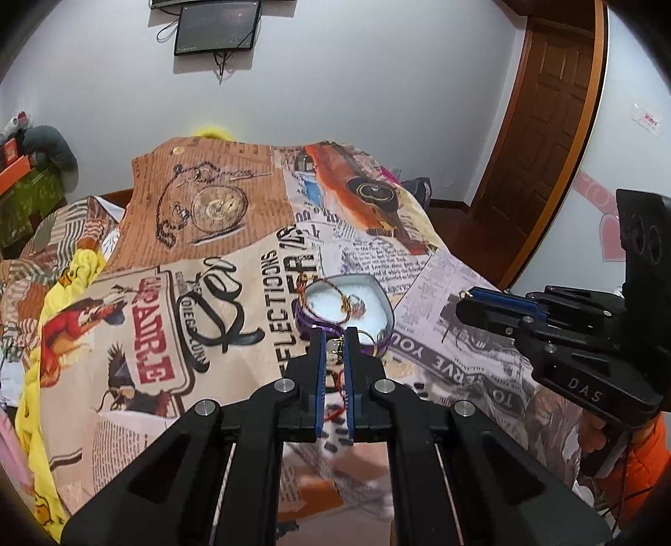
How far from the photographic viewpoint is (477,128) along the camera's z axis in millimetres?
1616

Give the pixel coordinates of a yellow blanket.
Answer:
[71,276]

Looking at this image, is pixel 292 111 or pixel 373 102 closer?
pixel 292 111

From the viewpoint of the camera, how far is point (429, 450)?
0.163ft

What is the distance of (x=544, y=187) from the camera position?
1320mm

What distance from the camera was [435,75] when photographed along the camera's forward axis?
1240 mm

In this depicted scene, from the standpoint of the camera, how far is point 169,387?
187mm

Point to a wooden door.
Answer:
[545, 125]

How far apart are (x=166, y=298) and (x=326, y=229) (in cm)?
30.6

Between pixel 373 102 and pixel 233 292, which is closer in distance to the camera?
pixel 233 292

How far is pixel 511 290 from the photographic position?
1167 mm

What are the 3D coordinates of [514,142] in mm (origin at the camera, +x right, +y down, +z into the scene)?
(1382, -999, 1469)

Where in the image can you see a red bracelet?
(342, 403)

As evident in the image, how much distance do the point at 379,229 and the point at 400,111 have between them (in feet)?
4.017

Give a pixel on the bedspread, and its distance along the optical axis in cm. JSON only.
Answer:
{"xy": [188, 251], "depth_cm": 43.5}

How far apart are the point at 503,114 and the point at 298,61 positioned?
1.629 metres

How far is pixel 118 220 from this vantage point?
0.603 metres

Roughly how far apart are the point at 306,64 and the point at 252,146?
0.761 meters

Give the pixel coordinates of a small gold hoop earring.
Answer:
(333, 345)

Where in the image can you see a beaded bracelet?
[335, 296]

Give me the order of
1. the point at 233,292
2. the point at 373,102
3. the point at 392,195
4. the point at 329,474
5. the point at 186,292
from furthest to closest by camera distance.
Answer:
1. the point at 373,102
2. the point at 392,195
3. the point at 233,292
4. the point at 186,292
5. the point at 329,474

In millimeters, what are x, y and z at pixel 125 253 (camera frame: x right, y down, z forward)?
(-432, -34, 396)

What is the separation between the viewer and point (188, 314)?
251mm
